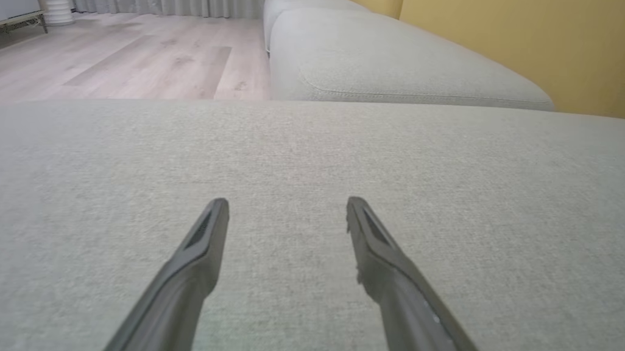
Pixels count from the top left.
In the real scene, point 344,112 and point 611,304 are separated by 26.4 centimetres, point to point.
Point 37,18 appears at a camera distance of 209.6 centimetres.
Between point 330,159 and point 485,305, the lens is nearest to point 485,305.
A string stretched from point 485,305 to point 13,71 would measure 213.8 centimetres.
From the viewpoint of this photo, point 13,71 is 138.2 centimetres away.
